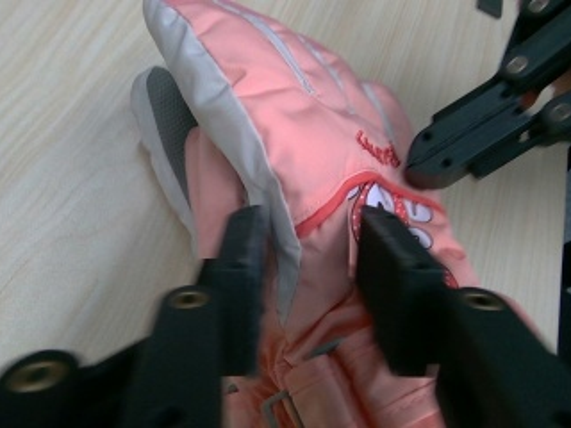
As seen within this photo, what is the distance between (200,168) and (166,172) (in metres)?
0.036

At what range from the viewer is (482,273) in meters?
0.218

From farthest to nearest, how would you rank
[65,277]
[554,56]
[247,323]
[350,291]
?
[65,277], [554,56], [350,291], [247,323]

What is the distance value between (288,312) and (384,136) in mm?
75

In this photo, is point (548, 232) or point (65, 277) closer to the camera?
point (65, 277)

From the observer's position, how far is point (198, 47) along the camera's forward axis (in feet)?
0.363

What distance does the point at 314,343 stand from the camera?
0.326 feet

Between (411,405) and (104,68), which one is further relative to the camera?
(104,68)

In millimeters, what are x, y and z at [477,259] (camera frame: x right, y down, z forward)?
(108, 26, 220)

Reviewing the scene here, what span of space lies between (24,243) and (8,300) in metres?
0.024

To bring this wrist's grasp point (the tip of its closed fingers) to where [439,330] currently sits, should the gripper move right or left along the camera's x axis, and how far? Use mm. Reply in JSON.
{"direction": "right", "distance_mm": 22}

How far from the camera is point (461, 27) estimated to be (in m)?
0.292

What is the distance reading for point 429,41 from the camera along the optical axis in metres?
0.275

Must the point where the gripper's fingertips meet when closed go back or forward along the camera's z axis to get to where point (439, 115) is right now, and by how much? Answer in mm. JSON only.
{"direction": "forward", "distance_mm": 27}

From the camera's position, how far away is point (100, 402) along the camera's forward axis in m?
0.060

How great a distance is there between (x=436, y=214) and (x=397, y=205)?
0.022 metres

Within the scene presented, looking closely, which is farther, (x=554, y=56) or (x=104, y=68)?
(x=104, y=68)

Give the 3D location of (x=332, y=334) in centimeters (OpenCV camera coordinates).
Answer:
(1.2, 3.0, 9.8)

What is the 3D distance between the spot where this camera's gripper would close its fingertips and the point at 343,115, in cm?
4.7

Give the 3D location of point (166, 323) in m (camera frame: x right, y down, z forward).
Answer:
(-0.019, 0.017, 0.061)

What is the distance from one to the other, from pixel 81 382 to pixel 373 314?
61 millimetres

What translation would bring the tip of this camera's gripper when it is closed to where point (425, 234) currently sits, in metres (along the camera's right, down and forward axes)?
(0.036, -0.001, 0.007)

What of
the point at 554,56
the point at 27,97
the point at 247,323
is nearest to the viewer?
the point at 247,323

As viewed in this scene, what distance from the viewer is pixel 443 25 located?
0.286 metres

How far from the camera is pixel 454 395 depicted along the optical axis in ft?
0.219

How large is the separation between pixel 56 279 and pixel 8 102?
0.090m

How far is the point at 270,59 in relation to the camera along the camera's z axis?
0.405 ft
